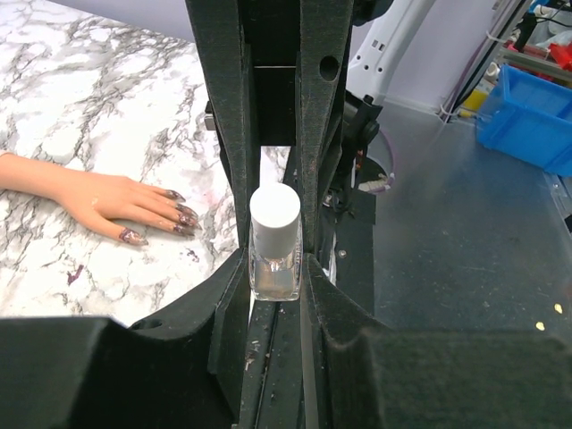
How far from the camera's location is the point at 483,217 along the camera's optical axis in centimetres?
61.6

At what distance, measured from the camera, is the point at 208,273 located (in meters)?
0.438

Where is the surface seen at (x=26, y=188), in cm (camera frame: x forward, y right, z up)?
(42.5, -32.2, 3.8)

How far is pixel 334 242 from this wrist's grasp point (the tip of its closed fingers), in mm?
367

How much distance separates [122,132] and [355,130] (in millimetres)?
363

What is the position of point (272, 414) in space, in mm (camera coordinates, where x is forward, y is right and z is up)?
(358, -17, -201)

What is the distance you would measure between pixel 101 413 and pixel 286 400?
37.2cm

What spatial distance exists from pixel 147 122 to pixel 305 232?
52.2 centimetres

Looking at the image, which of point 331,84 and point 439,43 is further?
point 439,43

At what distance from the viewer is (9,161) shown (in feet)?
1.378

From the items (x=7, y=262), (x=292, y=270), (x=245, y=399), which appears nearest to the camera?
(x=292, y=270)

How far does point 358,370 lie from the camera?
0.042m

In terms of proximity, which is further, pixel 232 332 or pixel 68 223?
pixel 68 223

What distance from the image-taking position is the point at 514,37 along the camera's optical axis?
1130 mm

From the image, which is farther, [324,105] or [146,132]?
[146,132]

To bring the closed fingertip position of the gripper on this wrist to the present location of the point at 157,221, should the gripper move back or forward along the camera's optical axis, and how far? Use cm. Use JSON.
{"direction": "forward", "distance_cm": 29.3}

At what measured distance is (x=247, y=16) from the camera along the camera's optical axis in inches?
5.83

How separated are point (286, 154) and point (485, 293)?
381 mm

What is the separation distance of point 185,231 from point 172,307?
38.3cm

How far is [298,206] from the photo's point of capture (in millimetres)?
107

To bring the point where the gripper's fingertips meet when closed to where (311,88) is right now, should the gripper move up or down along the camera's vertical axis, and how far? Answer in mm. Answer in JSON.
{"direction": "up", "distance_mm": 72}

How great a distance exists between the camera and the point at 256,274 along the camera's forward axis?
0.132 m

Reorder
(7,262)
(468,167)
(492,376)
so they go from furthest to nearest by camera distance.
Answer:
(468,167) > (7,262) > (492,376)

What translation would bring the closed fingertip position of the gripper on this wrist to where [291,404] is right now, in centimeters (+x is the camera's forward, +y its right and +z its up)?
(21.8, 1.0, -17.7)

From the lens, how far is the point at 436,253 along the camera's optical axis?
21.24 inches

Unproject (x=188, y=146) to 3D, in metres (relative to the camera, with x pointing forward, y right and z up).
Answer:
(0.568, -0.163, 0.118)

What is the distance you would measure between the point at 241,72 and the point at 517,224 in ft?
2.140
